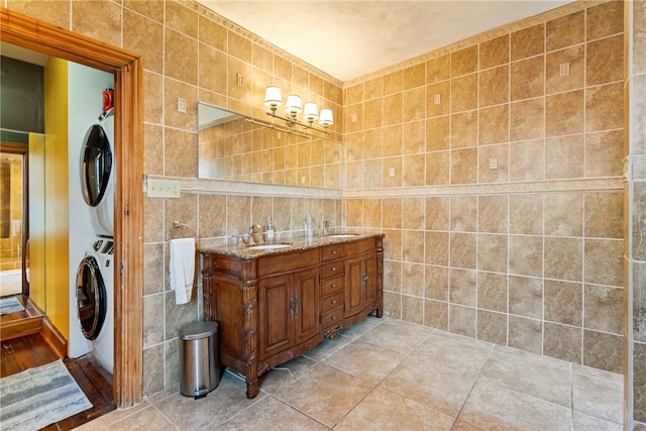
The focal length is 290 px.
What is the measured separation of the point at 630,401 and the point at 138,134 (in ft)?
8.83

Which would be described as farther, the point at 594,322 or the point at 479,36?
the point at 479,36

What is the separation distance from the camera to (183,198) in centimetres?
204

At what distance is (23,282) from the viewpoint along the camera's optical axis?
13.1 ft

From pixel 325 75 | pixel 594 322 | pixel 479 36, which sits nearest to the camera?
pixel 594 322

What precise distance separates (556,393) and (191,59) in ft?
10.9

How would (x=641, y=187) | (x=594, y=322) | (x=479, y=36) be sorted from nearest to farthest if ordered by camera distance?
1. (x=641, y=187)
2. (x=594, y=322)
3. (x=479, y=36)

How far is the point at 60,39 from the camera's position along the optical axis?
1.52 metres

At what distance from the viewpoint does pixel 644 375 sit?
1085 millimetres

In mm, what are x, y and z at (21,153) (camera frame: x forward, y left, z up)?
(3699, 3800, 776)

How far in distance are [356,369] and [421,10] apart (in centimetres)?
274

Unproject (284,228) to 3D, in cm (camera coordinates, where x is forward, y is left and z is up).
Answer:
(282, 37, -13)

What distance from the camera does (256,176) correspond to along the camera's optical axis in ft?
8.42

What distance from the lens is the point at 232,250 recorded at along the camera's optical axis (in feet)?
6.44

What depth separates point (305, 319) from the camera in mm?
2197

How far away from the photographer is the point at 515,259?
247 centimetres

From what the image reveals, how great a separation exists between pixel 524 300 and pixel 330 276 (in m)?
1.62

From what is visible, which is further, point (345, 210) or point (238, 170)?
point (345, 210)

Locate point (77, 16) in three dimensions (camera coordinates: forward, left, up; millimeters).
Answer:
(1576, 1321, 1068)

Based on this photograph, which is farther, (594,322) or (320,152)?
(320,152)

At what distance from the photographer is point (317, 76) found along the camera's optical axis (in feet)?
10.5

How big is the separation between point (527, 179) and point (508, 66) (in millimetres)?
973

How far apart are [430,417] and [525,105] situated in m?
2.42
